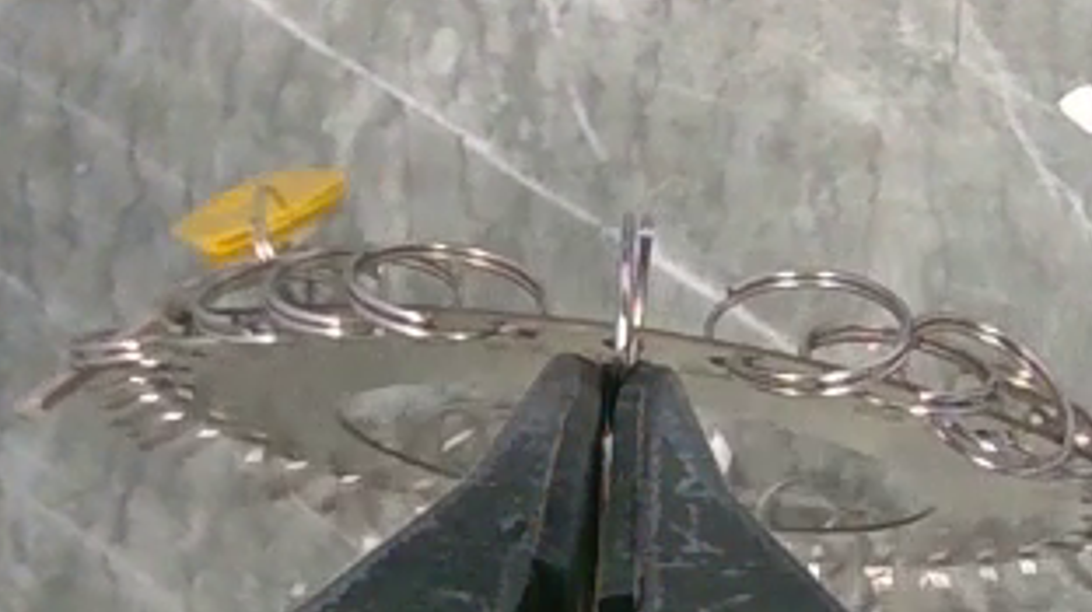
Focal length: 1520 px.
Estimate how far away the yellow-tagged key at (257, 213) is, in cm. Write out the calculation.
True span ≈ 3.2 cm
Edges: (185, 240), (343, 183)
Span in the image = √((343 - 185)² + (240 - 183)²) = 168 px
Depth = focal length · true span / span in the image = 1520 · 3.2 / 168 = 29.0 cm
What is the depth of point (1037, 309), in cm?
30.5
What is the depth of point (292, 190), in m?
0.300
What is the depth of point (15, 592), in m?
0.276
